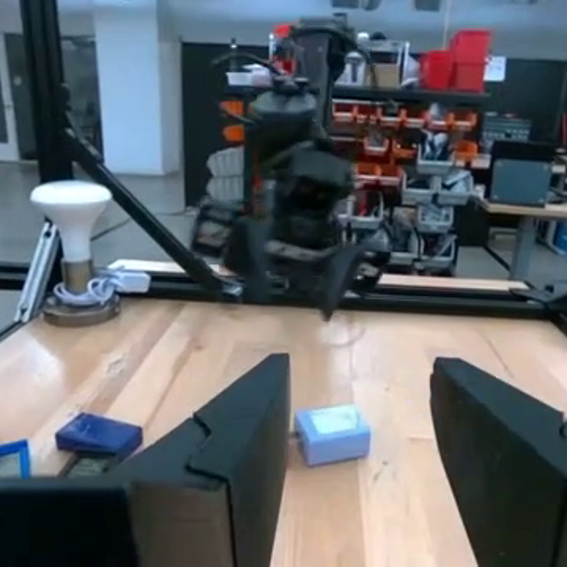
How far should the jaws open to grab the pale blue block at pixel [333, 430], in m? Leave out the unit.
0.060

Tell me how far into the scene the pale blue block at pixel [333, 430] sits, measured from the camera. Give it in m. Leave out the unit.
0.422

